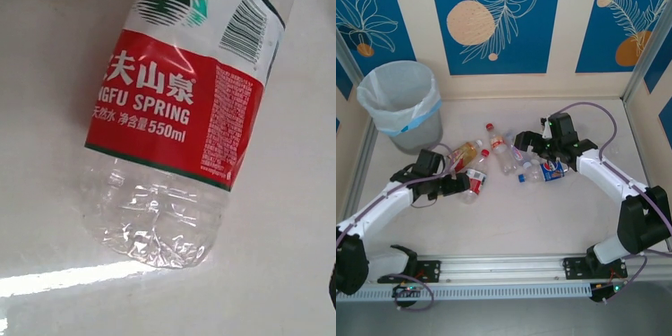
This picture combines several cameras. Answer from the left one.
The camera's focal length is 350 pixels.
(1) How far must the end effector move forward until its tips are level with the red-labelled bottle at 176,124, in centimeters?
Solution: 5.8cm.
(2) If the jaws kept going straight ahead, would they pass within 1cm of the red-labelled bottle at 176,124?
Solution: No.
